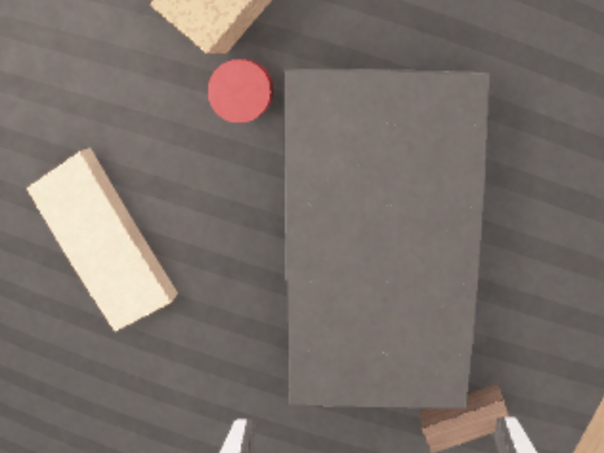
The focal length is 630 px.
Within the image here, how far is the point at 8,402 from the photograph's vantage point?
56.1cm

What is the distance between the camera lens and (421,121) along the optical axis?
16.15 inches

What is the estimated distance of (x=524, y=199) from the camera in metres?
0.457

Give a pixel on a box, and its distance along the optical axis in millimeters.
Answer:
(383, 234), 434 millimeters

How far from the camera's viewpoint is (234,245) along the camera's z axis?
49.1 centimetres

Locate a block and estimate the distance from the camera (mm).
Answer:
[463,421], 481 mm

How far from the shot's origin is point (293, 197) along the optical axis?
1.422ft

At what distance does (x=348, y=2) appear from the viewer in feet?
1.422

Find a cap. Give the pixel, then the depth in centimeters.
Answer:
[239,90], 44.2 centimeters

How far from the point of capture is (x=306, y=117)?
41.8cm

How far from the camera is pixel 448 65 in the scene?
0.438 meters

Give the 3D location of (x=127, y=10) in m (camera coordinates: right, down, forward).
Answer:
(-0.135, -0.165, 0.451)
